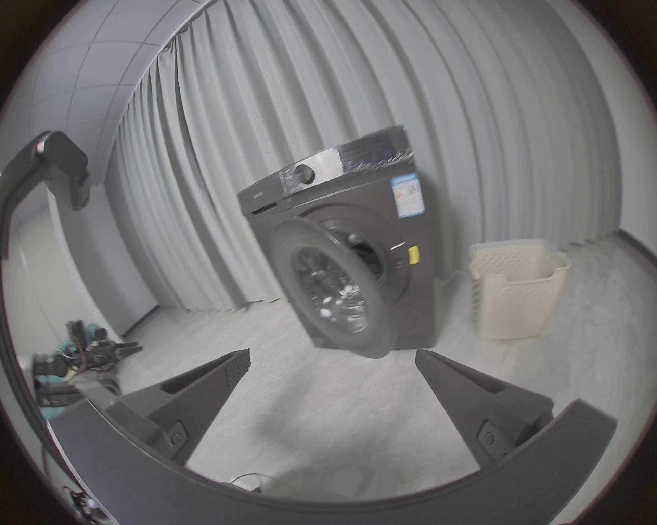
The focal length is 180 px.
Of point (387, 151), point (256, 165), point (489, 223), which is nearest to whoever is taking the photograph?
point (387, 151)

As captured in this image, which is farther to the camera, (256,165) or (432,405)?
(256,165)

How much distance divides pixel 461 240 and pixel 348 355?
94.0 centimetres

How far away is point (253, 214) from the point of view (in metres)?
0.592

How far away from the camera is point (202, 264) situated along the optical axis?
139.5 centimetres

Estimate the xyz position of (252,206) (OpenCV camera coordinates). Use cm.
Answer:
(-26.5, -19.3, 57.1)

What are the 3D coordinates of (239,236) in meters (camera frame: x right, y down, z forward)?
(-0.703, -0.203, 1.309)

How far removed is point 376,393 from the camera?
58.5 cm

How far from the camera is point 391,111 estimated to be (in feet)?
2.379

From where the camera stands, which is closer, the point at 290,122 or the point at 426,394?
the point at 426,394

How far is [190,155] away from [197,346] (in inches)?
61.36

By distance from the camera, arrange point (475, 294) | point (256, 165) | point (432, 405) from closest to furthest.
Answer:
point (432, 405) < point (475, 294) < point (256, 165)

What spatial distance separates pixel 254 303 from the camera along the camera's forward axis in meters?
1.624

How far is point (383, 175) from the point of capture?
1.374ft

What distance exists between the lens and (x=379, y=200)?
0.454m

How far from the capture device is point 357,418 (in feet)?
1.699

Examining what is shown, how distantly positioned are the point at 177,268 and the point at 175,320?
901 mm

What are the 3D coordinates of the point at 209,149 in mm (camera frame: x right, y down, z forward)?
(-881, -833, 1020)

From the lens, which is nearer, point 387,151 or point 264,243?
point 387,151

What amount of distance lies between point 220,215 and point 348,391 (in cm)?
139.9

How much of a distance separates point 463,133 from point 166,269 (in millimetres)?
2954

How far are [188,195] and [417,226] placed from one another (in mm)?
1586

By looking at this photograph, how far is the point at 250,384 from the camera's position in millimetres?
788
